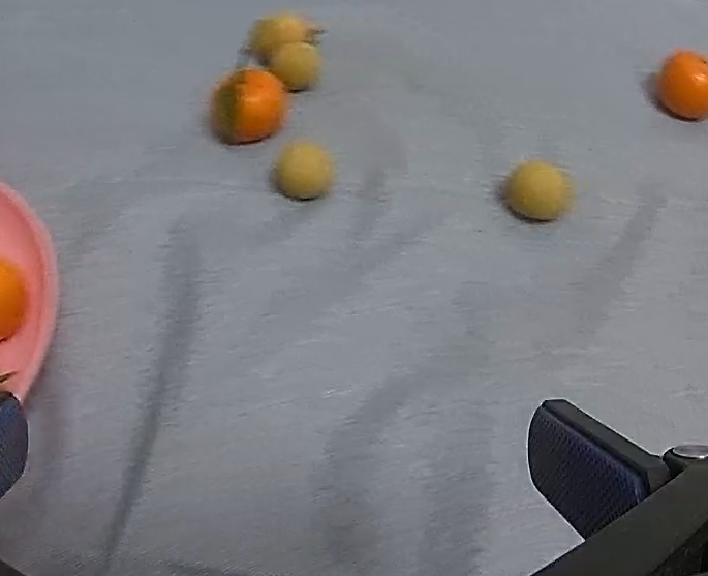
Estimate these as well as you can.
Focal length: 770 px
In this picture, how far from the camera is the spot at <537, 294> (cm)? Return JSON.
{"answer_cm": 33}
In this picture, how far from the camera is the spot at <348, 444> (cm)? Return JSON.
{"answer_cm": 28}
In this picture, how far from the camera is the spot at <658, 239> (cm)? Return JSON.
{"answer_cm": 35}
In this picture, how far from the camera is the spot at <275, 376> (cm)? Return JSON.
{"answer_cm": 30}
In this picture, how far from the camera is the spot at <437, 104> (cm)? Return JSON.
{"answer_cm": 41}
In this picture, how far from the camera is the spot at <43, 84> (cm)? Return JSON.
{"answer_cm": 42}
